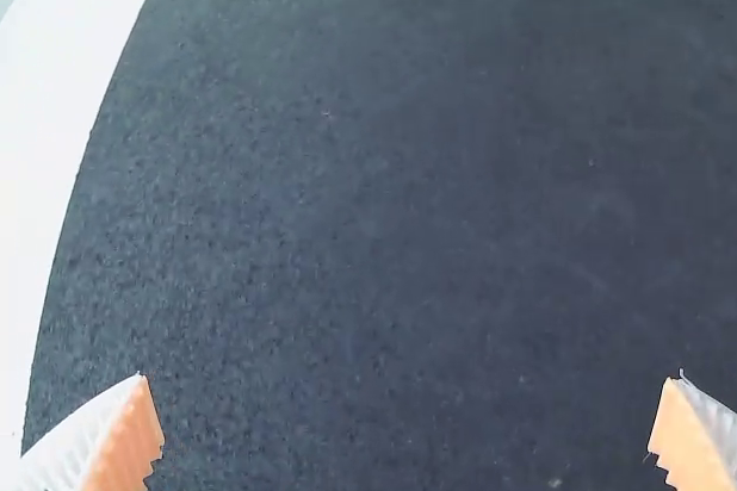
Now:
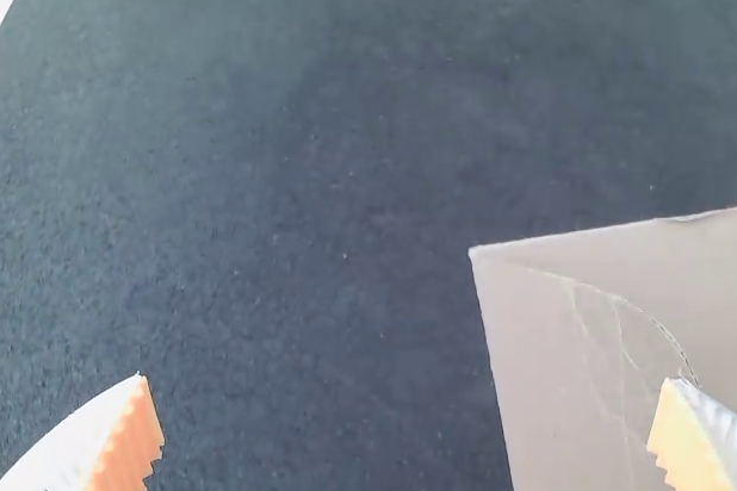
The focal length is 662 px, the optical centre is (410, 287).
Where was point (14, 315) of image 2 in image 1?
[215, 209]
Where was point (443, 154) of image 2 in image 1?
[676, 78]
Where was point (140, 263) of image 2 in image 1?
[371, 159]
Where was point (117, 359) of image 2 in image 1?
[344, 254]
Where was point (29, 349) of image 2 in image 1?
[232, 244]
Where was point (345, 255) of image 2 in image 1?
[593, 163]
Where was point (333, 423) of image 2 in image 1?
[584, 327]
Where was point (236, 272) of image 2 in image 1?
[481, 171]
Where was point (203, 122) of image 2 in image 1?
[432, 29]
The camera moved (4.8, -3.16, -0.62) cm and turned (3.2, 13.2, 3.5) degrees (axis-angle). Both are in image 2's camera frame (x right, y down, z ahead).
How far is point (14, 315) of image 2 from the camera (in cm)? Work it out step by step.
In image 1: (215, 209)
Lens distortion: too large to triangulate
Depth ~ 32.0 cm
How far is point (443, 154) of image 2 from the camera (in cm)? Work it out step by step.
In image 1: (676, 78)
Lens distortion: too large to triangulate
Depth ~ 37.7 cm
